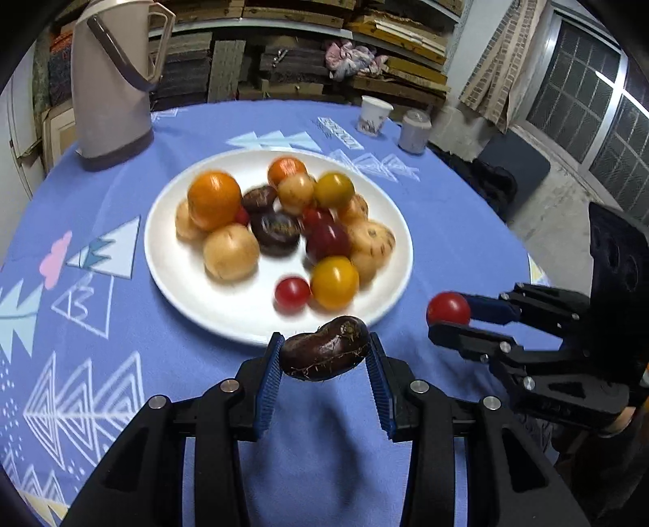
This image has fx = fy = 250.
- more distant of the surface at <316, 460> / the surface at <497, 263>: the surface at <497, 263>
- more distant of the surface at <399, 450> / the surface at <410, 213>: the surface at <410, 213>
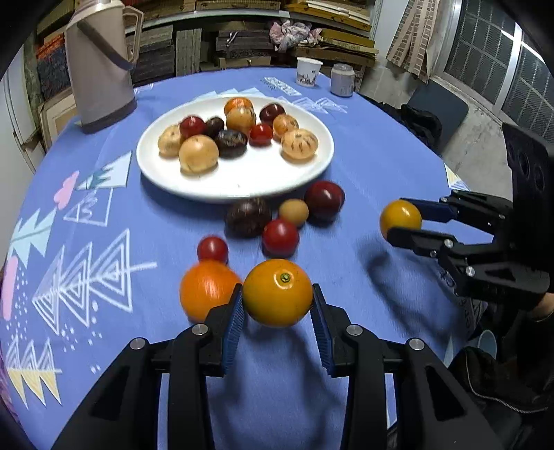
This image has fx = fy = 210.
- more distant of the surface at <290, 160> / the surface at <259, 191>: the surface at <290, 160>
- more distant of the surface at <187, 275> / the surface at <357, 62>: the surface at <357, 62>
